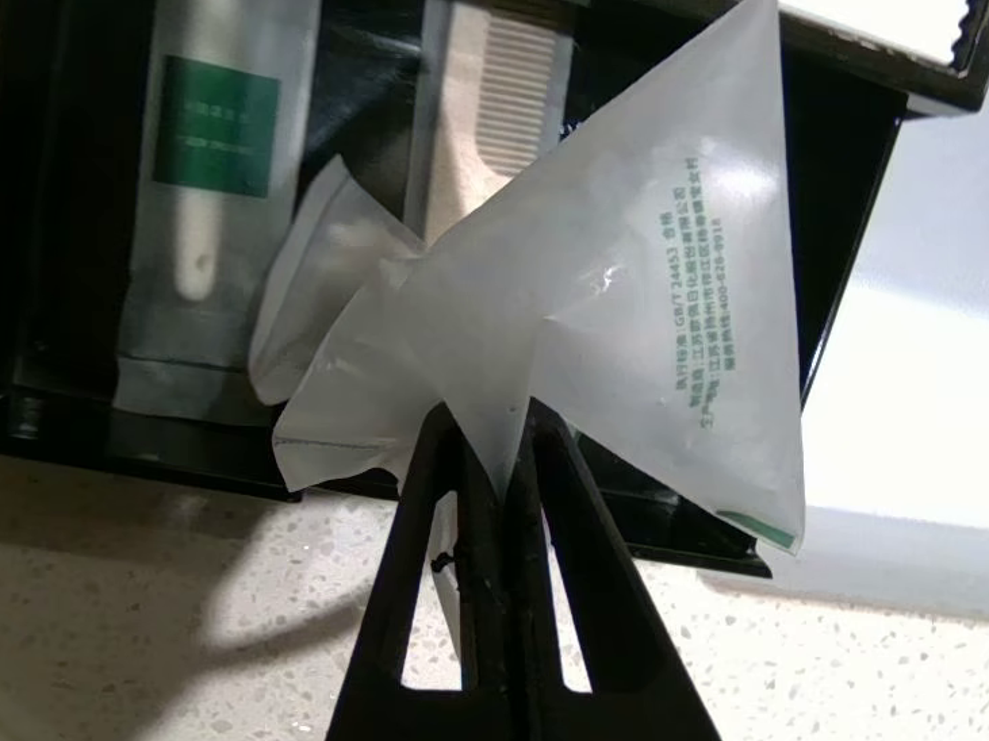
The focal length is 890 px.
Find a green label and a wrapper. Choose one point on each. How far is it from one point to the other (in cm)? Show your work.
Green label: pixel (211, 169), depth ≈ 21.3 cm
Wrapper: pixel (505, 107), depth ≈ 22.8 cm
Difference across the image ≈ 7.5 cm
Depth difference = 22.8 - 21.3 = 1.5 cm
Total distance = √(difference across the image² + depth difference²) = √(7.5² + 1.5²) = 7.6 cm
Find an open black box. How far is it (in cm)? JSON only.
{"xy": [19, 234], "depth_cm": 21.2}
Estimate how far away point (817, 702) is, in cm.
31.5
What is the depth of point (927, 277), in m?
0.455
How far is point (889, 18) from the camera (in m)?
0.197
